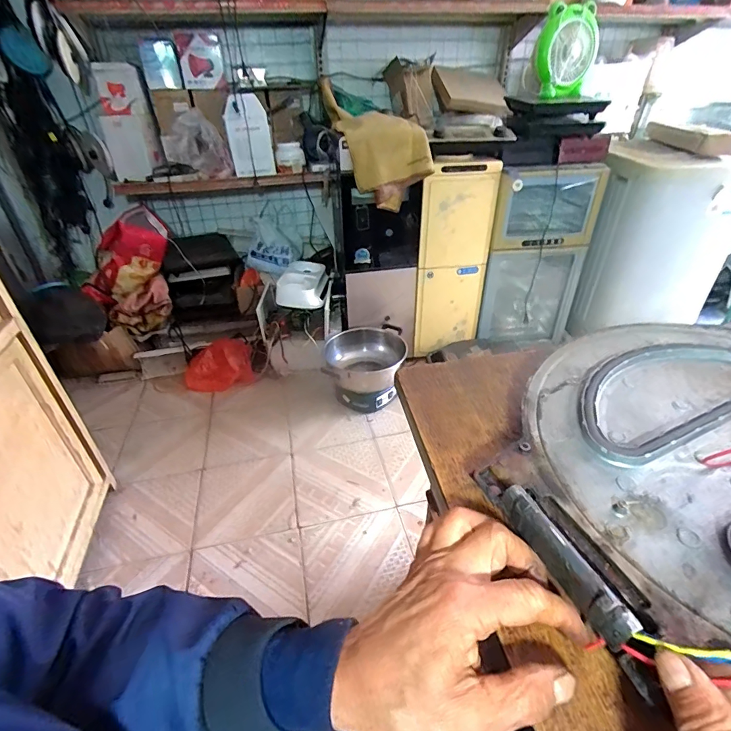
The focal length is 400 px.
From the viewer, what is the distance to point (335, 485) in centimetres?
132.4

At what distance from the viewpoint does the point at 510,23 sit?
6.180 feet

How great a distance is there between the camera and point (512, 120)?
164.3 centimetres

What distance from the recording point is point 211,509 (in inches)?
51.24

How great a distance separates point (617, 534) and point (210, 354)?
6.046 feet

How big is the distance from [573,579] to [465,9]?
2190mm

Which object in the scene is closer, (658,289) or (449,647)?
(449,647)

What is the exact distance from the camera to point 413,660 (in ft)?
0.708

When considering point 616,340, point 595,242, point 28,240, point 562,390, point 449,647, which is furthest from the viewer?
point 28,240

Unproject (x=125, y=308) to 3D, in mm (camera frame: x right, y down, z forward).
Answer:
(-1073, -255, 1806)

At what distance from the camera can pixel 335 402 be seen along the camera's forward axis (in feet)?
5.457

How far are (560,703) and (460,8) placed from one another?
2268 millimetres

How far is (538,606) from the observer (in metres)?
0.224

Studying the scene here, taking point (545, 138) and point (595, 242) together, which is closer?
point (545, 138)

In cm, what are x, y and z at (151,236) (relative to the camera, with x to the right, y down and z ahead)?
(-91.3, -55.3, 172.6)

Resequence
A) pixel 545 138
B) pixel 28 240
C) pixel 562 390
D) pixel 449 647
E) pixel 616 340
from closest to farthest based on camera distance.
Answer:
1. pixel 449 647
2. pixel 562 390
3. pixel 616 340
4. pixel 545 138
5. pixel 28 240

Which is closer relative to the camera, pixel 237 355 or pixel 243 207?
pixel 237 355

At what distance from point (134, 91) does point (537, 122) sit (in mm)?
1585

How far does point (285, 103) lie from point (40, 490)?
1647mm

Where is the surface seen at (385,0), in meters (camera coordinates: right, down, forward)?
(0.080, -1.444, 1.601)

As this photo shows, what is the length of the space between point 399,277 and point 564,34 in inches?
39.22

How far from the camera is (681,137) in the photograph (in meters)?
1.538

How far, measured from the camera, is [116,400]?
1.771 metres
